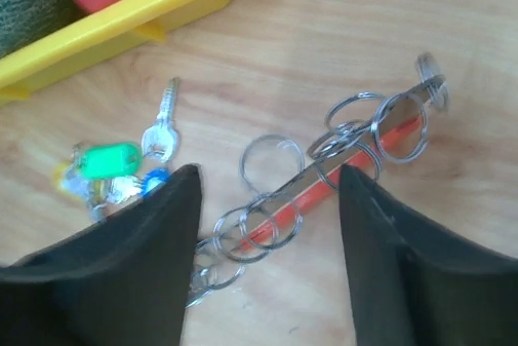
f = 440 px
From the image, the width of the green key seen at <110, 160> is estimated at 2 cm.
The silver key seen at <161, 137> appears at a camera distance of 28 cm.
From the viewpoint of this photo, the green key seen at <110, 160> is 29 cm away.
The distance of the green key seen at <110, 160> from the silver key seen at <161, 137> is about 4 cm.
